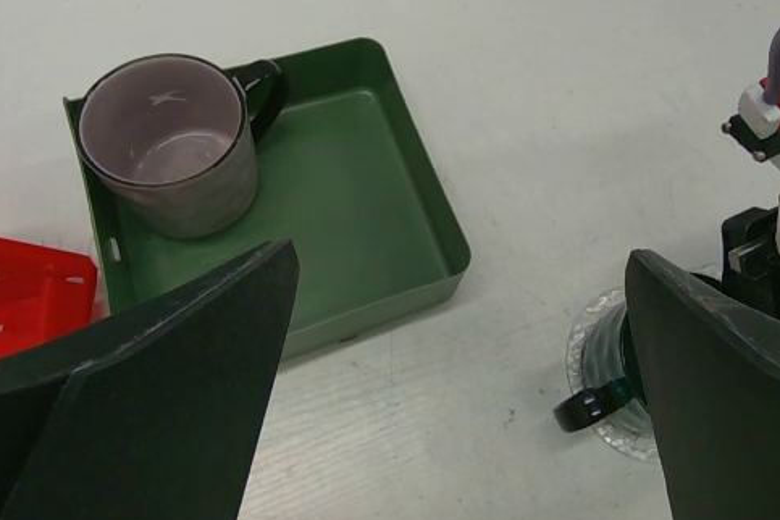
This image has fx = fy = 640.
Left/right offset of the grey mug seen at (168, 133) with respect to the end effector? Left 20.0 cm
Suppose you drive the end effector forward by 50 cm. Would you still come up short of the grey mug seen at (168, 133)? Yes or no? No
